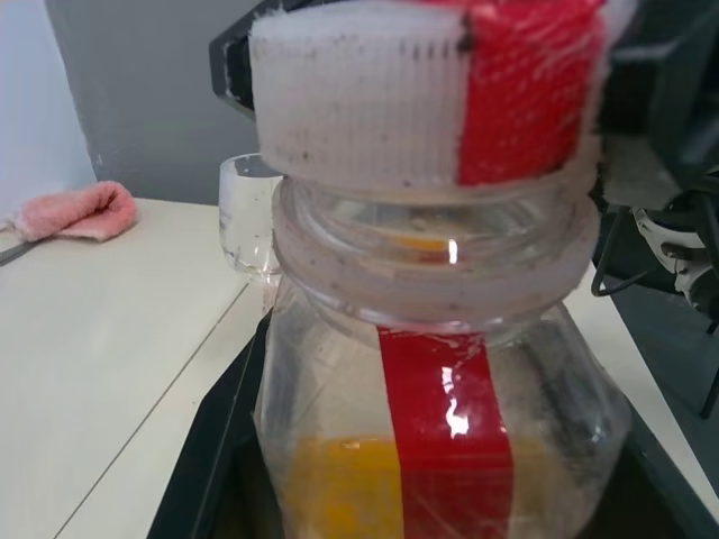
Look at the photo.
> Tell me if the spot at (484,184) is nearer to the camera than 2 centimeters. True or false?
False.
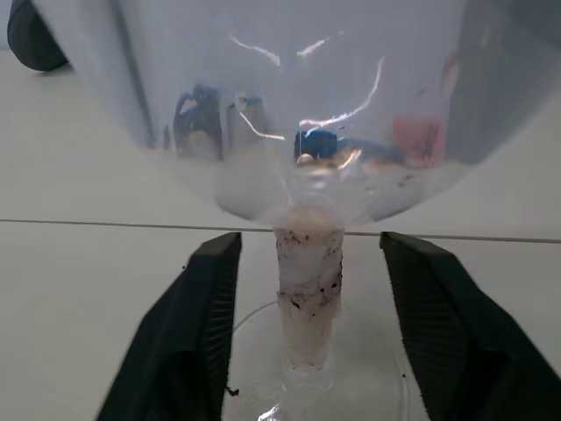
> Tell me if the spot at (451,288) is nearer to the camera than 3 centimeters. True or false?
False.
